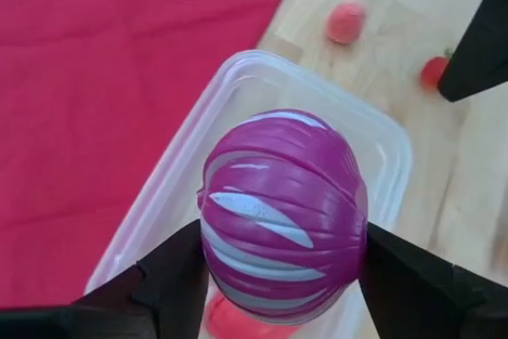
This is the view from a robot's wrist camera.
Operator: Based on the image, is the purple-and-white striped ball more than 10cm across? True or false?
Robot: False
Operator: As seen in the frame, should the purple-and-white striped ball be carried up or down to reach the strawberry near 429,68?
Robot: Up
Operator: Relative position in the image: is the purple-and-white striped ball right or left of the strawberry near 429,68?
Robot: Left
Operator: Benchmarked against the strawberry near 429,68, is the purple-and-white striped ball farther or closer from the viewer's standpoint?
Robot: Closer
